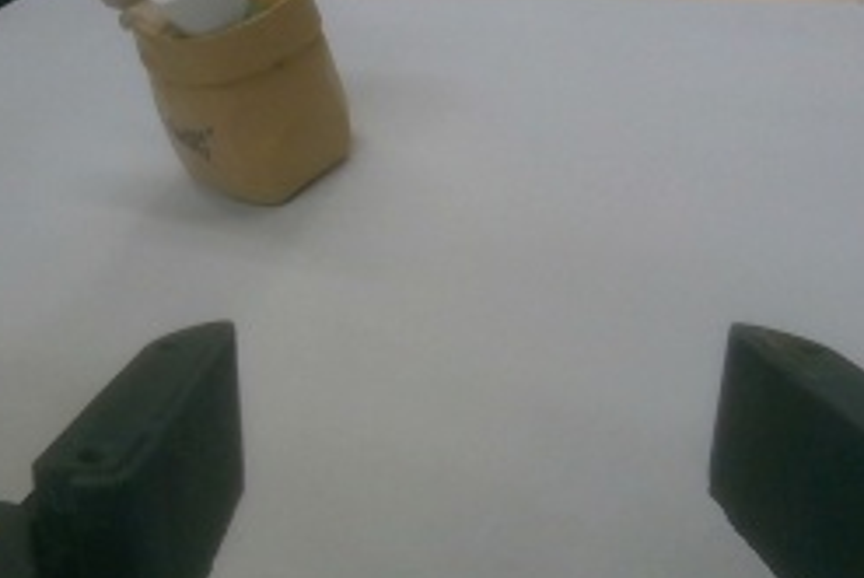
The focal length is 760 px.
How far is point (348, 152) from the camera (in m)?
0.343
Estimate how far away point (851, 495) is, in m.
0.074
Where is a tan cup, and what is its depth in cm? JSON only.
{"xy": [246, 85], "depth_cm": 28.4}
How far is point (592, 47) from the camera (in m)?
0.374
